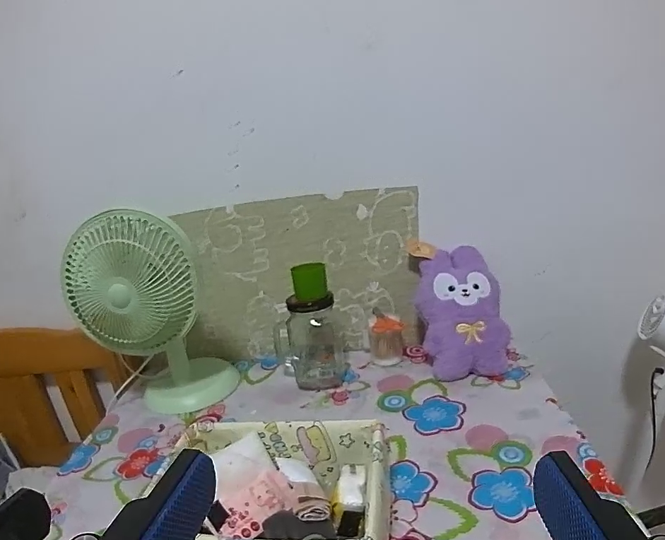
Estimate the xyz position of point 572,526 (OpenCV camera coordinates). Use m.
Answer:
(0.053, 0.056, 0.074)

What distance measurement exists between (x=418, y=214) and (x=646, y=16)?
64.7cm

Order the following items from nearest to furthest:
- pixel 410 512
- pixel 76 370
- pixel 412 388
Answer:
pixel 410 512 < pixel 412 388 < pixel 76 370

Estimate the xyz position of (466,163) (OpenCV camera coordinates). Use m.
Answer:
(0.220, -0.183, 0.692)

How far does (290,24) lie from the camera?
651 millimetres

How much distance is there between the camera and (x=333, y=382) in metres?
0.646

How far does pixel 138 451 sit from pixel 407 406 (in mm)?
383

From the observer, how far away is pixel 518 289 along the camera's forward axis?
73.5 cm

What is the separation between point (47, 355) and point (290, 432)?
2.289 ft

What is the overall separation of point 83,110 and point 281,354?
2.013 feet

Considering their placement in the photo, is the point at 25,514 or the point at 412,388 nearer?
the point at 25,514

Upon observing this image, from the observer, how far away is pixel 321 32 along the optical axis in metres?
0.653

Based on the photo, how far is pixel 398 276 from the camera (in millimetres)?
745

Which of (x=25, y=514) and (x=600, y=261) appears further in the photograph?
(x=600, y=261)

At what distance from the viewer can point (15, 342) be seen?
0.778 metres

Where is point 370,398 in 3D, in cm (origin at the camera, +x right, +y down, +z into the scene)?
(5.3, 18.2, 60.0)

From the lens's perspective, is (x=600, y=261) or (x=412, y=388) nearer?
(x=412, y=388)

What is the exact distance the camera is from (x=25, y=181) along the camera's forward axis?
28.66 inches

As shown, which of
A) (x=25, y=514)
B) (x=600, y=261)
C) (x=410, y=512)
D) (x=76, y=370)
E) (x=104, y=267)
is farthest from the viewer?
(x=76, y=370)

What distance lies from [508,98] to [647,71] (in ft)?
1.056

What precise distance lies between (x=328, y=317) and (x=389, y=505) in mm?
330

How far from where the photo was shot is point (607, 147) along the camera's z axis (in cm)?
66.4

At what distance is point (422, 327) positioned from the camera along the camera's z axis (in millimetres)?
760
